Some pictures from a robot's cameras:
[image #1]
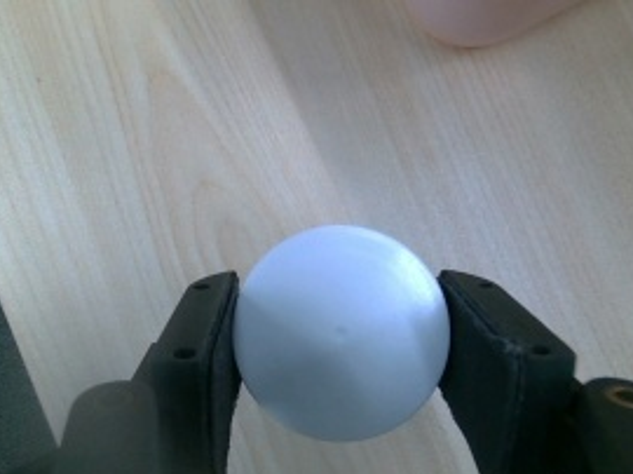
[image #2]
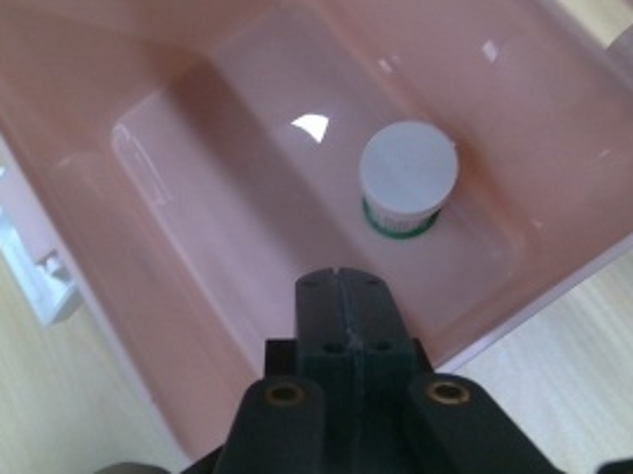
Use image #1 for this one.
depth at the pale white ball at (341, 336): 8.7cm
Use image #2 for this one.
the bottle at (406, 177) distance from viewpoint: 21.2cm
